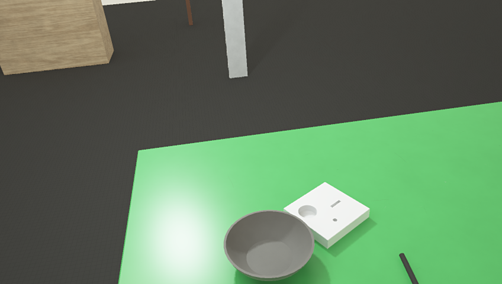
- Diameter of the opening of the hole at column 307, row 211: 0.027 m
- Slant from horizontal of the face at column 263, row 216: 64 deg
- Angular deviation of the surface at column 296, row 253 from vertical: 53 deg
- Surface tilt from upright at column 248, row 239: 50 deg
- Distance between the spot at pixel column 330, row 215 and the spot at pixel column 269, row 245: 0.097 m
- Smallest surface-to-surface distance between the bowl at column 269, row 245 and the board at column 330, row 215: 0.017 m
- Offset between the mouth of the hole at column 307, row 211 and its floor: 0.011 m
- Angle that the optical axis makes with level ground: 32 deg
